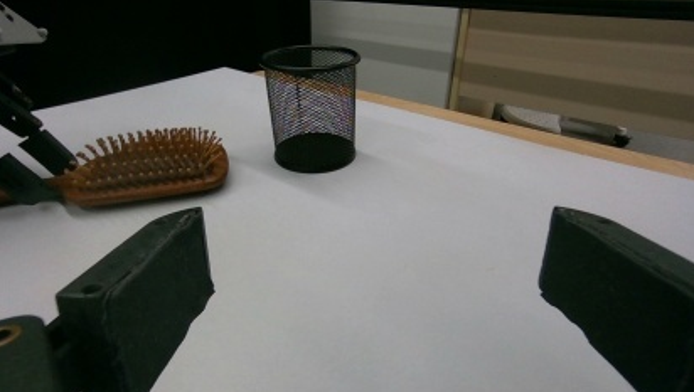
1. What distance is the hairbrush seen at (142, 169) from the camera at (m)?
0.300m
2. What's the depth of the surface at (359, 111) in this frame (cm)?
48.5cm
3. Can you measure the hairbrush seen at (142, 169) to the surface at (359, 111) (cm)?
27.7cm
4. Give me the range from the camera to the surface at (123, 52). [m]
1.296m
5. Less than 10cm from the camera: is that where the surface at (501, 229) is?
No
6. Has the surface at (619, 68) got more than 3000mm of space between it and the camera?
No
